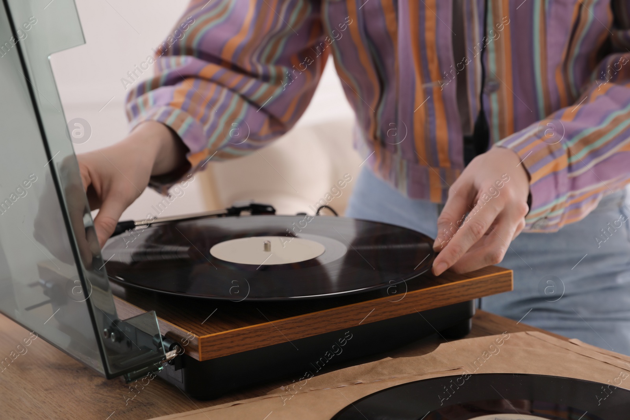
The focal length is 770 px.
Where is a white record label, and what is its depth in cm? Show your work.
Pixel: (267, 250)
Opposite edges: (210, 251), (324, 248)
Apparent span = √((324 − 210)² + (251 − 248)²) = 114 px
Actual span ≈ 10.5 cm
Depth = focal length × actual span / apparent span = 770 × 10.5 / 114 = 70.9 cm
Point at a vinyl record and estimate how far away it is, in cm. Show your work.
Pixel: (268, 258)
Opposite edges: (104, 258), (432, 256)
Apparent span = √((432 − 104)² + (258 − 256)²) = 328 px
Actual span ≈ 28.7 cm
Depth = focal length × actual span / apparent span = 770 × 28.7 / 328 = 67.4 cm
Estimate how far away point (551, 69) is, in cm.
86.2
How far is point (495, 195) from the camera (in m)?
0.68
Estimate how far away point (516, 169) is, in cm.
71.4
